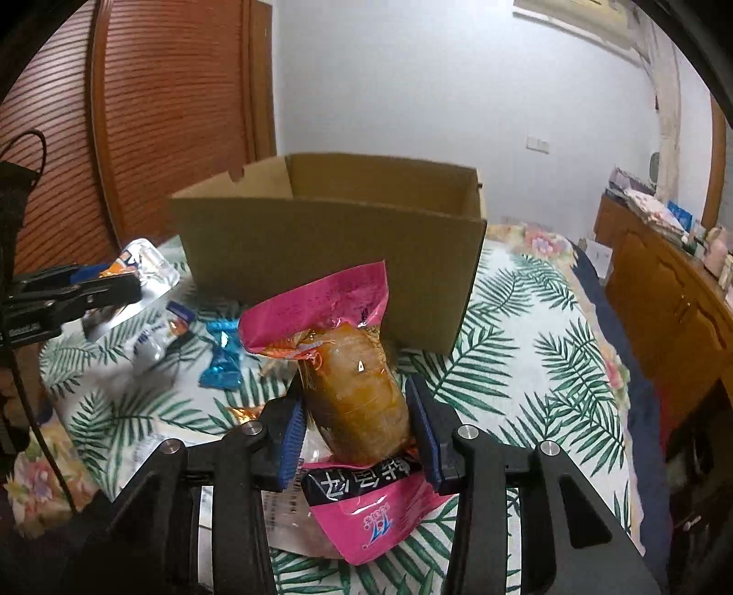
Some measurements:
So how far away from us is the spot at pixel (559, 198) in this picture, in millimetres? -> Approximately 1567 mm.
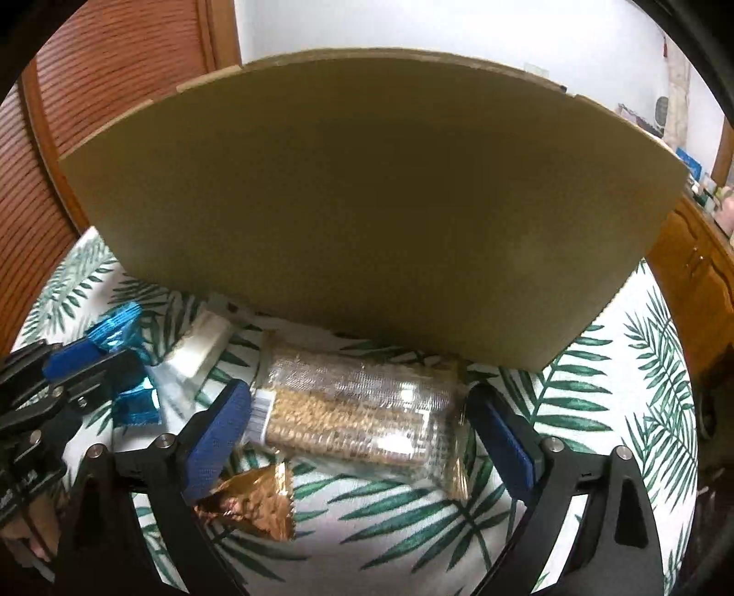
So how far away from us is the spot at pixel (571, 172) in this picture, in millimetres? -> Approximately 49 mm.
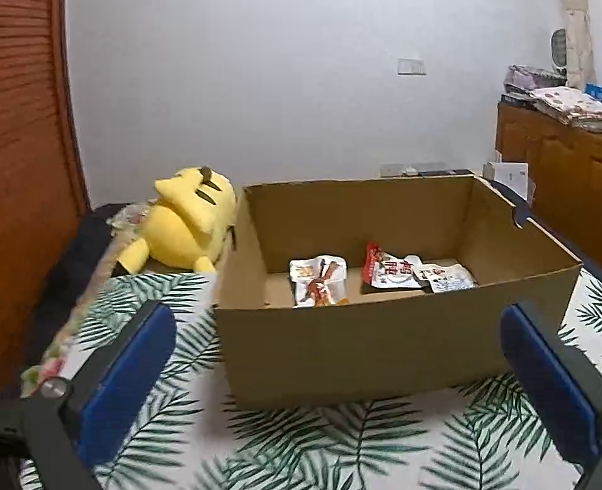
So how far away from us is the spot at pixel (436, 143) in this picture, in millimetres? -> Approximately 2178 mm.
